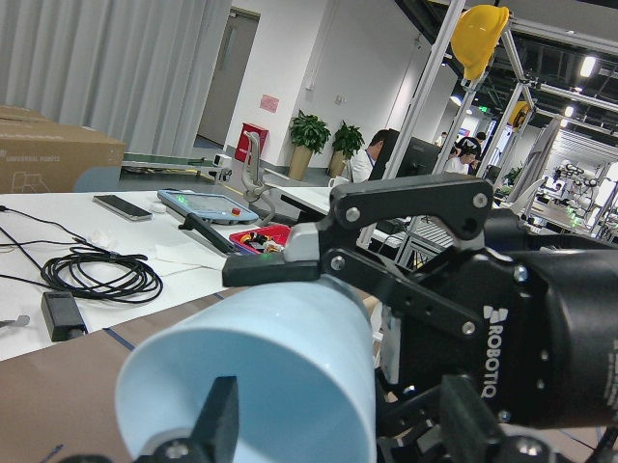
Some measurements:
<question>Which one is closer up, the spot at pixel (x=59, y=71) or the spot at pixel (x=221, y=244)? Reply in plain English.</question>
<answer>Closer: the spot at pixel (x=221, y=244)</answer>
<question>Distance of the spot at pixel (x=424, y=194) from the lens in inches? Reply in plain English.</question>
<answer>It's about 6.6 in away.</answer>
<question>Of the spot at pixel (x=468, y=181) and the spot at pixel (x=13, y=324), is the latter farther from the camera?</question>
<answer>Yep.</answer>
